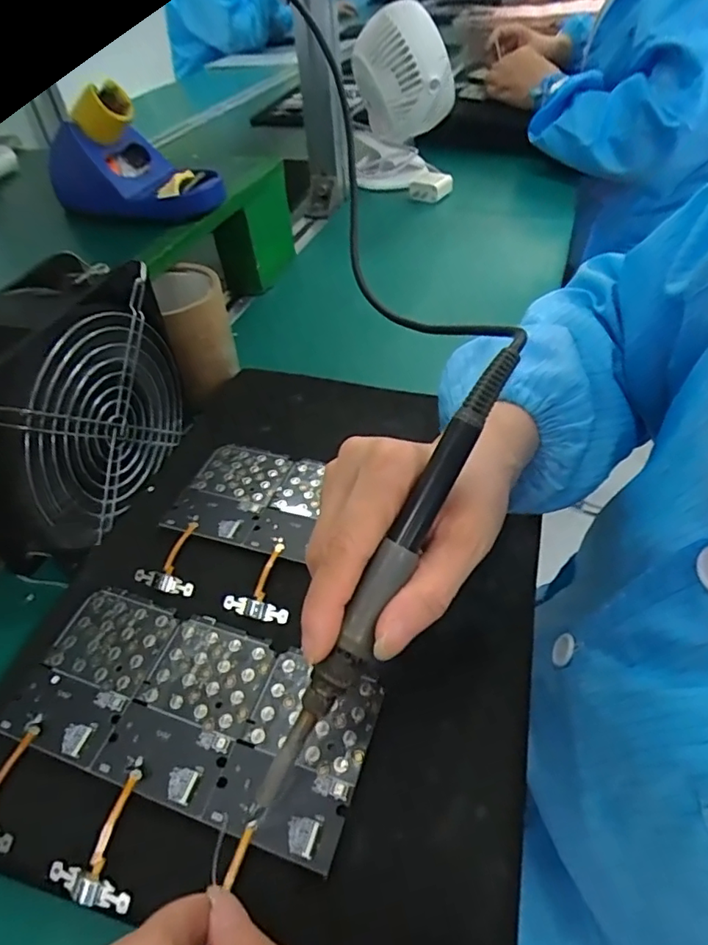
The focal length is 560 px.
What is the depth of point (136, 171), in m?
0.43
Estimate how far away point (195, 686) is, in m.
0.26
